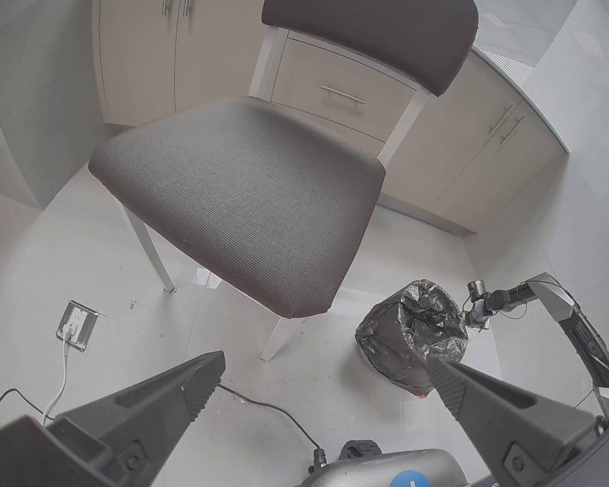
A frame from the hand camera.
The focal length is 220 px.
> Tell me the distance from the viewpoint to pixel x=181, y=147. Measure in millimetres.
246
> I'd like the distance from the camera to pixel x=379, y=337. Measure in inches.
17.9
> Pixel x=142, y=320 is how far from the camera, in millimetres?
494
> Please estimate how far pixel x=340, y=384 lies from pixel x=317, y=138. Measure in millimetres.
618
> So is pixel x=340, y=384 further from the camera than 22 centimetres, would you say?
Yes.
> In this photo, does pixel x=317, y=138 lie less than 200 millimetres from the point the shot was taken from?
No.
